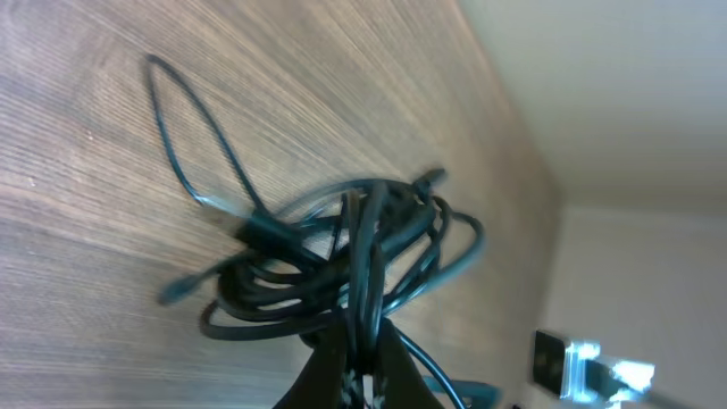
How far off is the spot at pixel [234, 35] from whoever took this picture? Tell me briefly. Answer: About 23.6 centimeters from the camera.
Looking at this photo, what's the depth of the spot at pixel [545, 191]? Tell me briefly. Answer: Maybe 76.2 centimeters.
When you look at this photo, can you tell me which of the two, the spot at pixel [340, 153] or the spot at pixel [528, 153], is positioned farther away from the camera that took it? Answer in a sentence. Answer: The spot at pixel [528, 153] is deeper.
